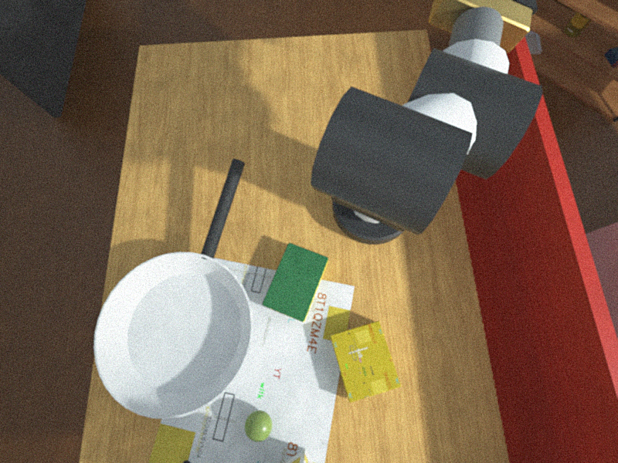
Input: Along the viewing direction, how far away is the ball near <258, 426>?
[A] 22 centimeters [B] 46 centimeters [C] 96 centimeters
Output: B
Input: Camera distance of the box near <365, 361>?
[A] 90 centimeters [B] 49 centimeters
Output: B
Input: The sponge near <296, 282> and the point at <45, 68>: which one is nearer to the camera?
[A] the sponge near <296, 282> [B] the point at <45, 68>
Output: A
